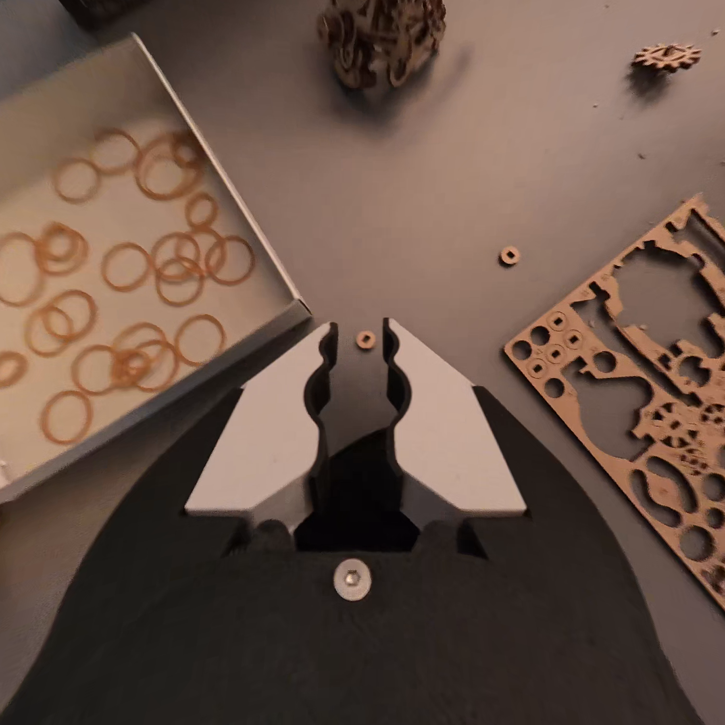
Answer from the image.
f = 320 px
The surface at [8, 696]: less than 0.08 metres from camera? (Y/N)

N.

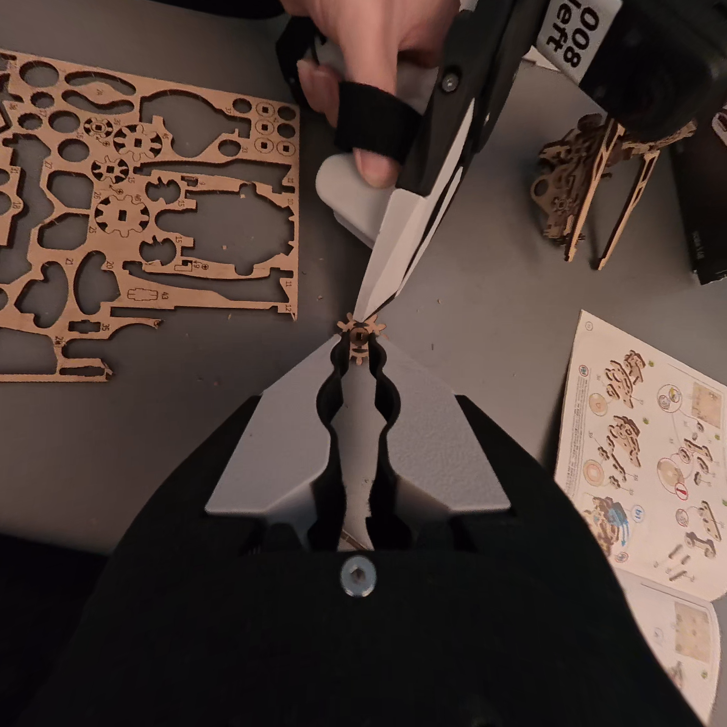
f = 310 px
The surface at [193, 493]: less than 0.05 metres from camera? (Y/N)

N.

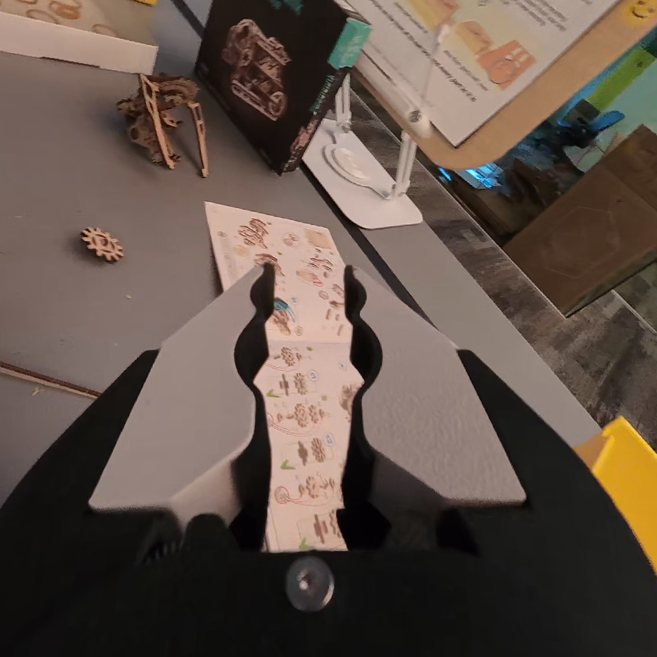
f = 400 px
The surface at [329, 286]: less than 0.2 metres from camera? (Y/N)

N.

